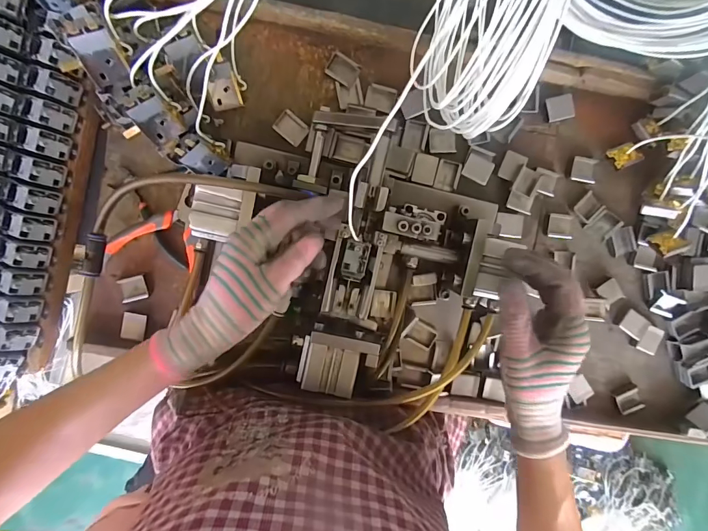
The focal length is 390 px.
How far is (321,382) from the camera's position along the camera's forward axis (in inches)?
15.61

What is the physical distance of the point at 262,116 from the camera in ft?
1.422

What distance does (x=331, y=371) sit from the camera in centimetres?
39.6

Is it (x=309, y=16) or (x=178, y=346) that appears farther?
(x=309, y=16)

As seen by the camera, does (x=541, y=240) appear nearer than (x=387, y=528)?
No

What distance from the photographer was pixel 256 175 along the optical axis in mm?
351

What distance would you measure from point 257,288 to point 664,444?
1.645 meters

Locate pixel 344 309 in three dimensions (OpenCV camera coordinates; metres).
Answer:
(-0.010, 0.044, 0.393)

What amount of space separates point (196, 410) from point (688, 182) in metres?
0.580

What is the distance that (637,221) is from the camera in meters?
0.470

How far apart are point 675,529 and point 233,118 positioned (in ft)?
6.328

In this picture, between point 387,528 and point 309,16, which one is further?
point 309,16

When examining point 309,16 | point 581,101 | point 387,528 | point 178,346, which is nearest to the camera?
point 387,528

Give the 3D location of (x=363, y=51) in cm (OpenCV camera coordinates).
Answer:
(1.1, -23.7, 42.7)

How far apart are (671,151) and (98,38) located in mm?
555

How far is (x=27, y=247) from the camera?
38.7cm

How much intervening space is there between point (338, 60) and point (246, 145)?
5.47 inches

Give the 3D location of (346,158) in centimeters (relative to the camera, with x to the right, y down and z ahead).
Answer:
(-0.9, -11.8, 42.8)

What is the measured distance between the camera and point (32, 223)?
0.382 meters

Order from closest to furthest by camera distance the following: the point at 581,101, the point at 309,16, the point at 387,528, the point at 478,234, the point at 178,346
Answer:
the point at 387,528 → the point at 178,346 → the point at 478,234 → the point at 309,16 → the point at 581,101

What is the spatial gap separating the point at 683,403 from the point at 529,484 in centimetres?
29.3

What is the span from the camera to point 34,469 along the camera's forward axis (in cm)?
29.2

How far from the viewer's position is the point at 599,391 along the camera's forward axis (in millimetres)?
490
